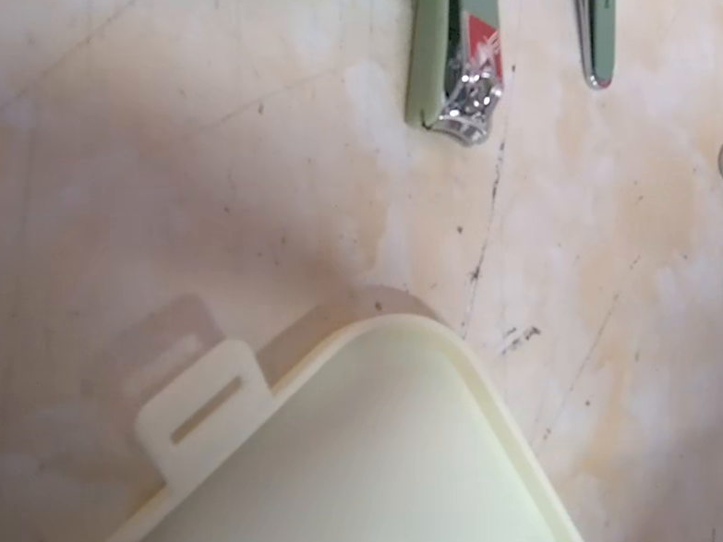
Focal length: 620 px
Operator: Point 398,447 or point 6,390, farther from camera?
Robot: point 398,447
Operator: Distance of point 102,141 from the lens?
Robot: approx. 9.8 cm
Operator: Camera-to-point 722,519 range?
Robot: approx. 21.6 cm
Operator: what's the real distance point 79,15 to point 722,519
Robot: approx. 23.8 cm
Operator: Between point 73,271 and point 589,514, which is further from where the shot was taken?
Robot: point 589,514
